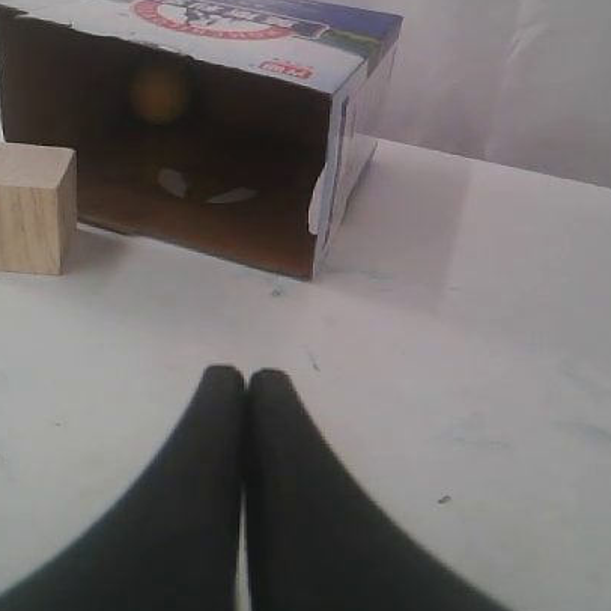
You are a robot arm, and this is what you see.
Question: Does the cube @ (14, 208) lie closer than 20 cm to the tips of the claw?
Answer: No

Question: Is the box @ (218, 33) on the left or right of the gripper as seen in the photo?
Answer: Easy: left.

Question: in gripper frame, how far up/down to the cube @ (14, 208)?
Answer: Move 0.07 m down.

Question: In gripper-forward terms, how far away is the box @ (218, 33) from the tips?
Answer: It's 0.40 m.

